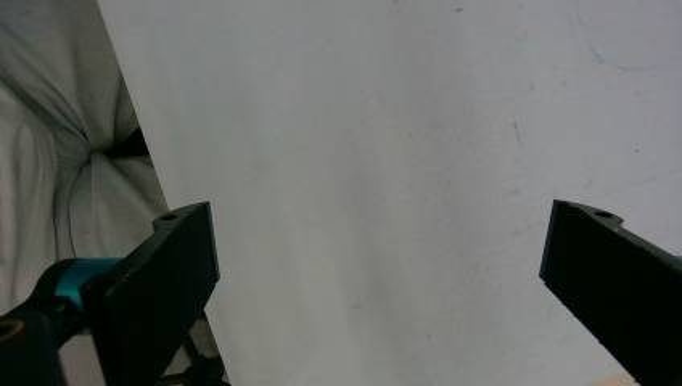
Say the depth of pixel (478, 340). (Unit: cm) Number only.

23.7

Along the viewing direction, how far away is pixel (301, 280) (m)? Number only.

0.234

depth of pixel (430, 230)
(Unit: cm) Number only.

23.4

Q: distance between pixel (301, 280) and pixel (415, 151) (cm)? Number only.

11.4

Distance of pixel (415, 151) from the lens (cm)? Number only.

23.1

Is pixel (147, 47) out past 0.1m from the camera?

Yes.

